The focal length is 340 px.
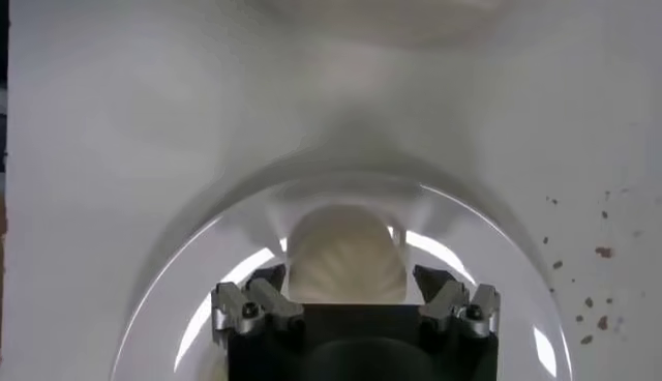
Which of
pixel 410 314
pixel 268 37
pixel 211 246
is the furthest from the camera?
pixel 268 37

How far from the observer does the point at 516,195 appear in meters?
0.259

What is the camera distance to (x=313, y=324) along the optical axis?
0.493ft

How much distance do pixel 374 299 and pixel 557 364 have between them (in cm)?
15.1

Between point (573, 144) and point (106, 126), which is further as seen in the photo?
point (573, 144)

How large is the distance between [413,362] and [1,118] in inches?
11.80

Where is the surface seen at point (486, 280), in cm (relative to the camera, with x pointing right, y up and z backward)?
(11.0, -6.2, -24.7)

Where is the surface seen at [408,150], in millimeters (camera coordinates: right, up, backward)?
(54, 32, -253)

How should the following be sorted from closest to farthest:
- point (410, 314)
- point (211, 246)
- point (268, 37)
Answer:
point (410, 314) < point (211, 246) < point (268, 37)

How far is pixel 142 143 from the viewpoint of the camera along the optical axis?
0.239 meters

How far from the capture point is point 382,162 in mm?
252

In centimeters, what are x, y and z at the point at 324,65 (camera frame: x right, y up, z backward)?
(-0.8, 9.3, -24.9)

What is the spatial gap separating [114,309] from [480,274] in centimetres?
25.9

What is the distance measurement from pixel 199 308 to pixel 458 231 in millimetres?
183

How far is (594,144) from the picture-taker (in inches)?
10.33

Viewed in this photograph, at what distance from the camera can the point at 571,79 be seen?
26.1 centimetres

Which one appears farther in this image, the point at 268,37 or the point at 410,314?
the point at 268,37

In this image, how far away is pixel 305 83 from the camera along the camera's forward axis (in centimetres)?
24.8

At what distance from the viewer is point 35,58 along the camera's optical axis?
0.770 feet

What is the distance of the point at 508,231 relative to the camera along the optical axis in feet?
0.849

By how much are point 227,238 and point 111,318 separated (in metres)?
0.104

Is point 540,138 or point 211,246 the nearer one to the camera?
point 211,246

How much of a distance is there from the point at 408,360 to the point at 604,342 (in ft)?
0.760
